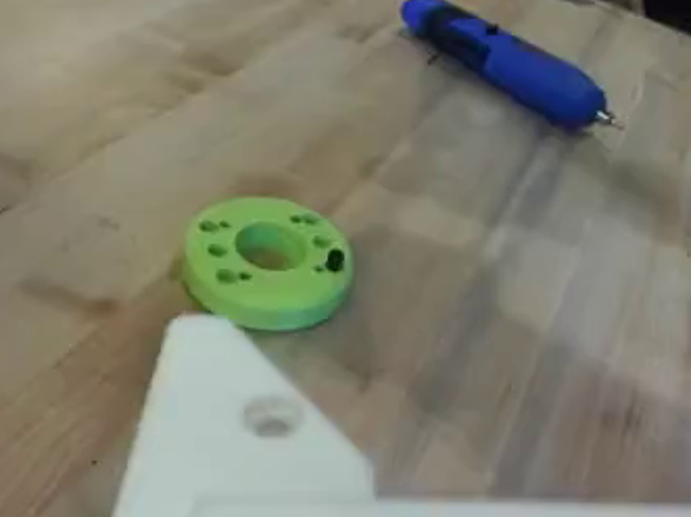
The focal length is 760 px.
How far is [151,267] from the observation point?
0.40m

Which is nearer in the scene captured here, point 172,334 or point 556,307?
point 172,334

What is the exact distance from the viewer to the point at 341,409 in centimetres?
35.2

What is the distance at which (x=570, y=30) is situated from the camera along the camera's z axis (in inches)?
31.46

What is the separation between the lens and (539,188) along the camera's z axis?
539 millimetres

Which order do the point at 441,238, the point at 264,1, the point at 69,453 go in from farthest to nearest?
the point at 264,1 → the point at 441,238 → the point at 69,453

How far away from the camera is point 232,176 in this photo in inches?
18.46

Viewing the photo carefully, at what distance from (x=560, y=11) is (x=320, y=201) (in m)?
0.51

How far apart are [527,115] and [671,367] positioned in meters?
0.27

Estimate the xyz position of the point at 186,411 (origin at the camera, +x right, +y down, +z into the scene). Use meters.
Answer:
(-0.027, 0.026, 0.131)

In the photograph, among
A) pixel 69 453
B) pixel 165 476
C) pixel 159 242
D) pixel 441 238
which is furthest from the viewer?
pixel 441 238

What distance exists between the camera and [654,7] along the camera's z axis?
1.49 meters

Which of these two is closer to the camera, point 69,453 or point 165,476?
point 165,476

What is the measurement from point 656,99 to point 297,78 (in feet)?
1.17

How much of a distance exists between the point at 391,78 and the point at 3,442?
0.42m

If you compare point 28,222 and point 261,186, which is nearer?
point 28,222

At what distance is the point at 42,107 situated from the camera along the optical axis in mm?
481

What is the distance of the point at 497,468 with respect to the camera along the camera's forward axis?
1.134 ft

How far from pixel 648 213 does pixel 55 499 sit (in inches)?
17.00

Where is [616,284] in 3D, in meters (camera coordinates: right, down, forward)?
(0.170, 0.016, 0.472)

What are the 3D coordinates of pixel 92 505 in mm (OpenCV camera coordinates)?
(-95, 93, 293)

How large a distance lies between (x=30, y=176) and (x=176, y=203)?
80 mm

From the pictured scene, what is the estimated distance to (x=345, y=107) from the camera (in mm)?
565
